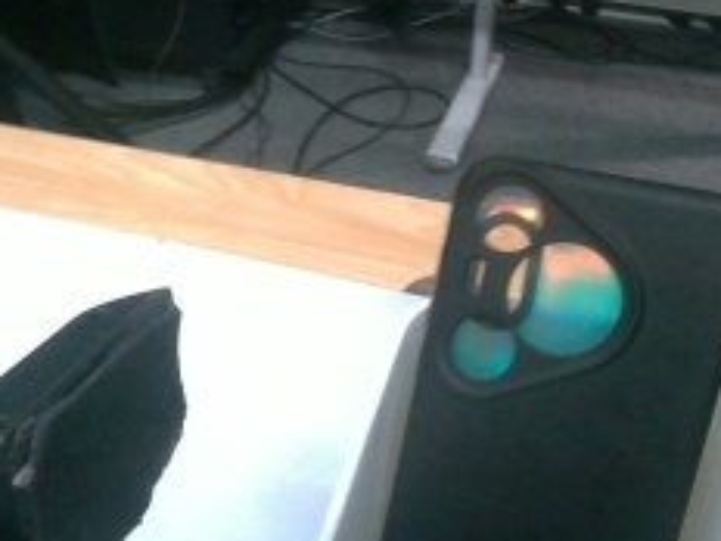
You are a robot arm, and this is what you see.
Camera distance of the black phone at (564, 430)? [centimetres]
roughly 17.5 cm
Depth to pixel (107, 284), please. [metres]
roughly 0.342 m
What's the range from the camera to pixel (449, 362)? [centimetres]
roughly 18.5 cm
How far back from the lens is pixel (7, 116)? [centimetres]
roughly 151.5 cm
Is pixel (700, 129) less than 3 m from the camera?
yes
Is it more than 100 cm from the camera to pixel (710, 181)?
yes
